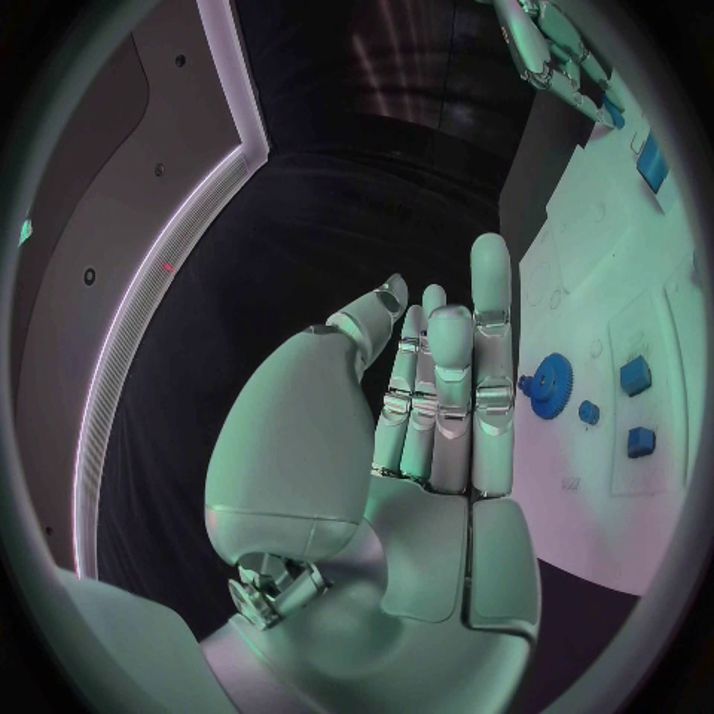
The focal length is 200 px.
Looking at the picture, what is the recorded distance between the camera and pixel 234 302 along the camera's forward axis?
0.85 metres

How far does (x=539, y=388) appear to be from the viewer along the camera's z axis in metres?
0.17

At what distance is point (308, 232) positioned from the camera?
948 mm

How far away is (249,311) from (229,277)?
0.919 ft

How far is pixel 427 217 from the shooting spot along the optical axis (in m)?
0.92

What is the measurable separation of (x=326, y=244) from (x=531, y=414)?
3.092 feet

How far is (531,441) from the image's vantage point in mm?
176

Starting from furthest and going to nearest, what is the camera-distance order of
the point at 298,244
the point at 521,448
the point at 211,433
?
the point at 298,244, the point at 211,433, the point at 521,448

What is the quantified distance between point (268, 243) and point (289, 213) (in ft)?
0.70

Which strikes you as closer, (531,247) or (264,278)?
(531,247)

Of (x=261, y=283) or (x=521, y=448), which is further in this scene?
(x=261, y=283)

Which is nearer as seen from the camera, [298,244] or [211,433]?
[211,433]

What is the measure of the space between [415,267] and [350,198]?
551 mm

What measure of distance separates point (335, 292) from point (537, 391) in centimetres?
74.1

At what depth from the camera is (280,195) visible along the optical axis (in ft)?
3.69

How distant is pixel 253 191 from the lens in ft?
4.01

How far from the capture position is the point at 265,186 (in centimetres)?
121.3

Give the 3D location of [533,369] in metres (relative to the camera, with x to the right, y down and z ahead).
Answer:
(0.235, 0.013, 0.211)

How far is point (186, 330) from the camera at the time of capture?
0.83 meters

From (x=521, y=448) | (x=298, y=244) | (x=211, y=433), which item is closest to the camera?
(x=521, y=448)

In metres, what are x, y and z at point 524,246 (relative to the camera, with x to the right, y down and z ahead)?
(0.328, -0.178, 0.296)

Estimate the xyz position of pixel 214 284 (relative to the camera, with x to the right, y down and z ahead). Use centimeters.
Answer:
(-79.5, -32.0, 91.2)

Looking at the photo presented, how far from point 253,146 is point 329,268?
1559mm
